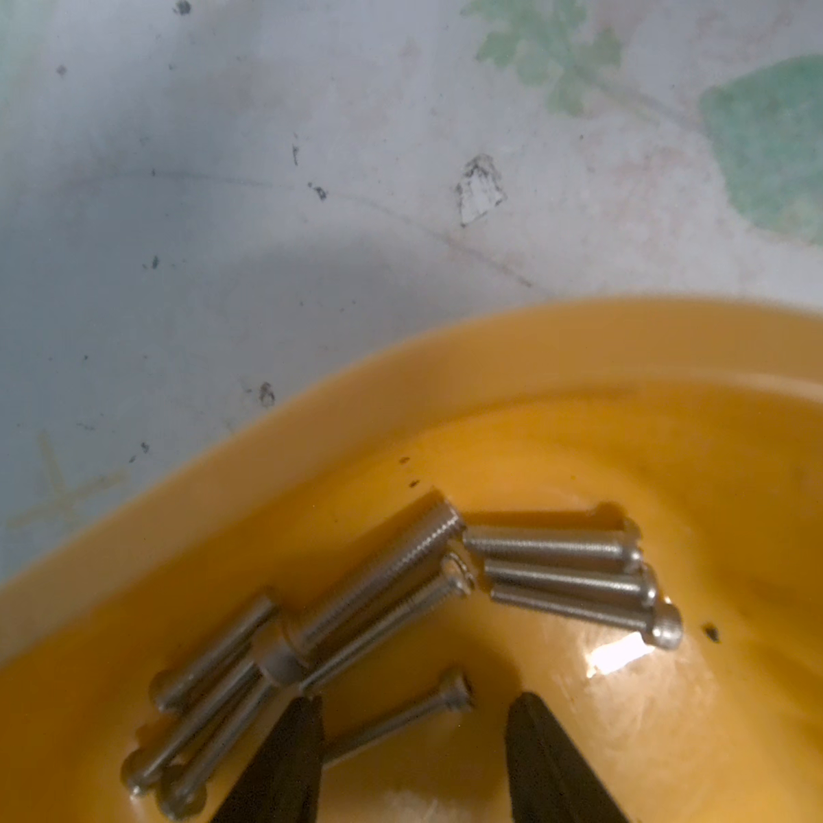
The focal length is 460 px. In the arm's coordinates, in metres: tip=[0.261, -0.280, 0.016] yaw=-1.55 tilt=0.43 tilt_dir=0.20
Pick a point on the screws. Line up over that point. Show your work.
Screws: pixel (383, 572)
Where the gripper would land: (412, 701)
Gap right in the picture ≈ -0.005 m
Gap up in the picture ≈ 0.027 m
Picture right, in the arm's axes = (cos(yaw), sin(yaw)) = (cos(-1.55), sin(-1.55)) = (0.021, -1.000)
Picture up, in the arm's axes = (-sin(yaw), cos(yaw)) = (1.000, 0.021)
Move = gap right × picture right + gap up × picture up = -0.005 × (0.021, -1.000) + 0.027 × (1.000, 0.021) = (0.027, 0.006) m
New position = tip + move = (0.261, -0.280) + (0.027, 0.006) = (0.288, -0.274) m
Length of the move = √(0.027² + 0.006²) = 0.028 m
Already lined up (within 0.02 m)? 0.028 ≥ 0.02, so no
